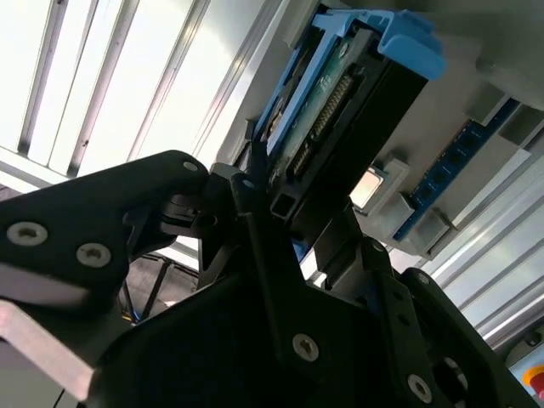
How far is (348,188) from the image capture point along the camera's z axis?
10.7cm

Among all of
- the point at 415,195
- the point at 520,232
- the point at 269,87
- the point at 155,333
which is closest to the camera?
the point at 155,333

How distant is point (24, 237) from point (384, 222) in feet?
0.86

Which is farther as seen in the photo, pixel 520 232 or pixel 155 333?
pixel 520 232

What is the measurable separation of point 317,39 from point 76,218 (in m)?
0.15

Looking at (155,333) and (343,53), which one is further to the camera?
(343,53)

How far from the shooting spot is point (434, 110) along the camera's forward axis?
0.804 feet

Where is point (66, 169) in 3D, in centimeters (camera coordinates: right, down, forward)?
(-17.1, -2.8, 28.1)

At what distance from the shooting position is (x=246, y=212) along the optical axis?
9.8 cm

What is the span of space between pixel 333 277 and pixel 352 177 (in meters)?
0.04

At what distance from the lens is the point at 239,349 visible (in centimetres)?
6.6

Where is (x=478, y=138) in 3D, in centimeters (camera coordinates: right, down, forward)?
(14.6, -4.5, 23.6)

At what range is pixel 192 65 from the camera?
240mm

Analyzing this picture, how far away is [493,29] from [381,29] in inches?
1.84

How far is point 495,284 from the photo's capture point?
342 mm

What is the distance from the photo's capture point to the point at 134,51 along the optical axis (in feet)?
0.77

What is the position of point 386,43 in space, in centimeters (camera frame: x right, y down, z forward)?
(2.9, -4.0, 8.4)

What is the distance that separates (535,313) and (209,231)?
1.360 feet

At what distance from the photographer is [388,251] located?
322 millimetres

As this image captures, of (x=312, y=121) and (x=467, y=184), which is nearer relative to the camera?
(x=312, y=121)

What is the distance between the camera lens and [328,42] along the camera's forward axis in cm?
12.3

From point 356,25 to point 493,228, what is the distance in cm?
27.6

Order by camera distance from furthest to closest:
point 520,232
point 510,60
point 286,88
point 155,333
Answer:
point 520,232 → point 286,88 → point 510,60 → point 155,333
